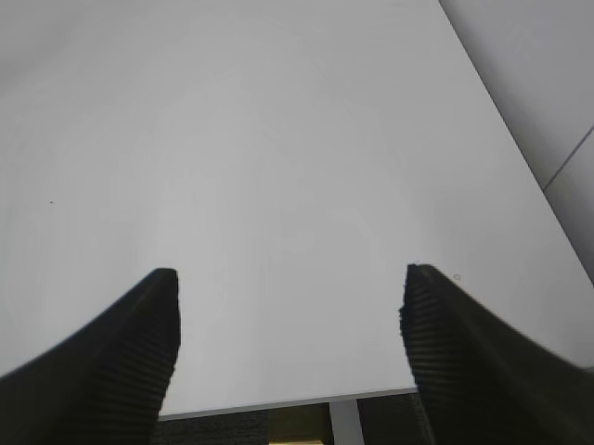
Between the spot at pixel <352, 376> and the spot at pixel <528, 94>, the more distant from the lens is the spot at pixel <528, 94>.
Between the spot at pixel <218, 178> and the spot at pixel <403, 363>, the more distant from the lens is the spot at pixel <218, 178>.
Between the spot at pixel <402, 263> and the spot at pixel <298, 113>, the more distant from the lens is the spot at pixel <298, 113>.
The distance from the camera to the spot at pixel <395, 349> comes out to 354 millimeters.
